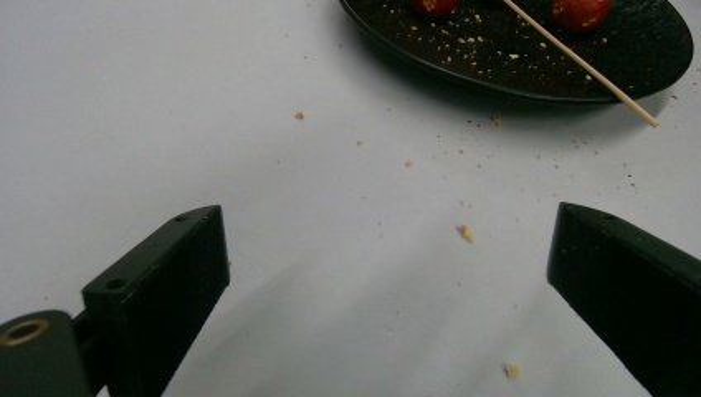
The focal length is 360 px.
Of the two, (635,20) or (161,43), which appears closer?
(161,43)

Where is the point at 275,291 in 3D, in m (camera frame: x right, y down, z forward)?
(-0.026, 0.031, 0.121)

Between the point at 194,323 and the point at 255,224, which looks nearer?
the point at 194,323

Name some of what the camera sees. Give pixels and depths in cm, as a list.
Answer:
- plate (496, 70): 18.3 cm
- skewer (596, 75): 17.5 cm

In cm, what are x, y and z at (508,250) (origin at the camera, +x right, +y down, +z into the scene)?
(6.0, 2.0, 13.7)

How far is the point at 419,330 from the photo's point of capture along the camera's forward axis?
11.8 cm

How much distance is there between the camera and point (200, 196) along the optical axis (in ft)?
0.46

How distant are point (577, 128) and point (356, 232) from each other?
0.13 m

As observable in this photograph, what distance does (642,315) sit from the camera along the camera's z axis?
67 millimetres

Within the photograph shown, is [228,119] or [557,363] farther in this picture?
[228,119]

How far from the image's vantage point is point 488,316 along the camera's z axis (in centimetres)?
12.2

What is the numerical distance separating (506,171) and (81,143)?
18.6 centimetres

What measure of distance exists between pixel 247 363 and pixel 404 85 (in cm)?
15.0

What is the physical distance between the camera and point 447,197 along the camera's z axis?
15.0cm

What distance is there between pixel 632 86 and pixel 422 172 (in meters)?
0.11

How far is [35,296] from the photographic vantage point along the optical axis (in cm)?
11.5

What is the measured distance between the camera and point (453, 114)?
0.591 ft

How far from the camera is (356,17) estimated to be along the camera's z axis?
18.2 cm
